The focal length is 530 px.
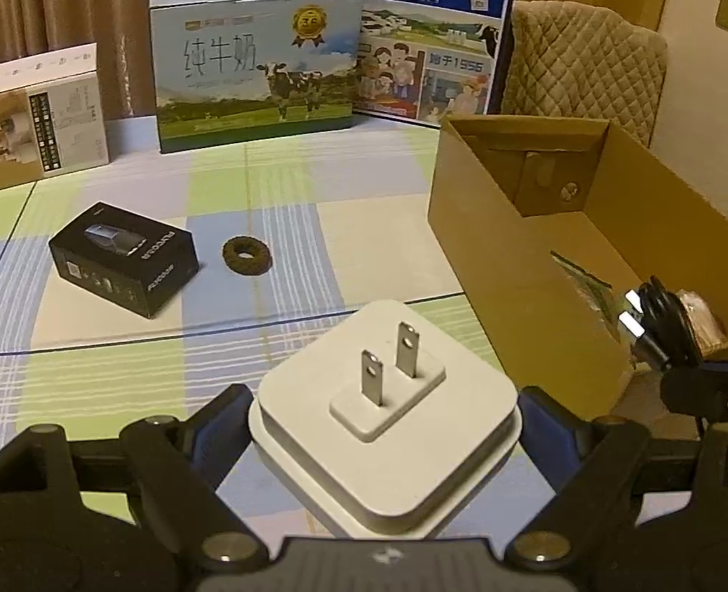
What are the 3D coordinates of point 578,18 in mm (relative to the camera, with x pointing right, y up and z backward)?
(368, 477, -773)

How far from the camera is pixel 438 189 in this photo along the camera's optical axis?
538 mm

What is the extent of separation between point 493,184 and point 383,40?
0.402m

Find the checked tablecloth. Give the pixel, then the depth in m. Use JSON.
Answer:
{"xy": [295, 212], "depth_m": 0.577}

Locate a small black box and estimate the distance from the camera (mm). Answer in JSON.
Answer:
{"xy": [124, 258], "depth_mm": 433}

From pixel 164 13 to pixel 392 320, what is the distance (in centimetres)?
56.0

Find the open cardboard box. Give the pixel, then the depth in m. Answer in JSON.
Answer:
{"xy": [473, 241], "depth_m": 0.459}

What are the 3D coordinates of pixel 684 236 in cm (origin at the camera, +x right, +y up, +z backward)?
(31.3, 5.4, -45.1)

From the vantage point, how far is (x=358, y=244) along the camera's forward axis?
0.545 meters

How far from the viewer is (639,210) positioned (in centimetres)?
51.6

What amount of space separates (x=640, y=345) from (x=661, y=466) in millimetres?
124

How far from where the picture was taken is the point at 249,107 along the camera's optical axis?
25.89 inches

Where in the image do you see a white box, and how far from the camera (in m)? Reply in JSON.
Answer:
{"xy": [38, 116], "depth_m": 0.535}

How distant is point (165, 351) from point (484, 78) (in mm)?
553

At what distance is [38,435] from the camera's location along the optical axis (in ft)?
0.274

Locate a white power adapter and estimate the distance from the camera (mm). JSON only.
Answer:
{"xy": [387, 404], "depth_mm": 128}

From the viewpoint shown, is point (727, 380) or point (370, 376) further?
point (727, 380)

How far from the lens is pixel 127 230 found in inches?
18.23

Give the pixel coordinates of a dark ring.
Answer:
[248,255]

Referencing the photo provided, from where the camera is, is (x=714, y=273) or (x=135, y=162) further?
(x=135, y=162)

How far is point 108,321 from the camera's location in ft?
1.435

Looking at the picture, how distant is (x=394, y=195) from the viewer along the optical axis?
61.9 centimetres

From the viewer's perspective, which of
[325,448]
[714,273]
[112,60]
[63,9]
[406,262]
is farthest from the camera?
[112,60]
